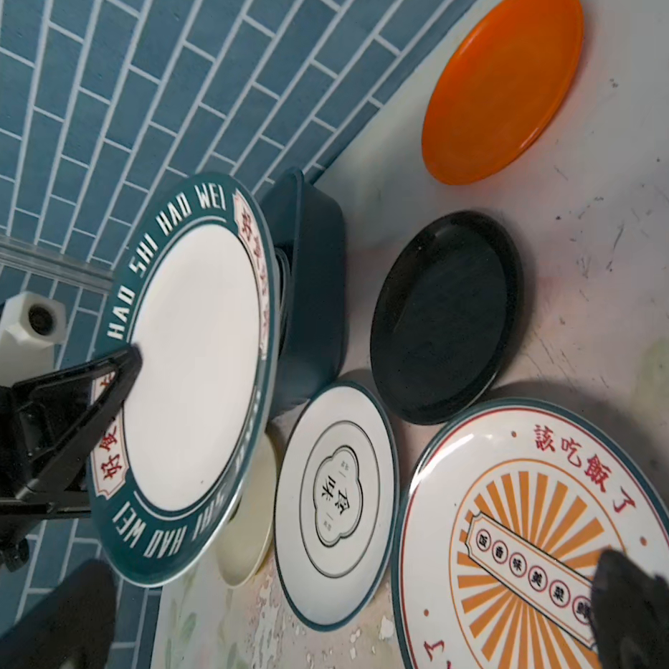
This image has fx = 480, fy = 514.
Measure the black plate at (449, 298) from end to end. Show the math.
Real size ≈ 15.1 cm
Opposite edges: (408, 421), (482, 214)
Size in pixels = √((482 − 408)² + (421 − 214)²) = 220 px
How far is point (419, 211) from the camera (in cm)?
44.8
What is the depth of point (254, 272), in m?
0.212
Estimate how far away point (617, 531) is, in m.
0.231
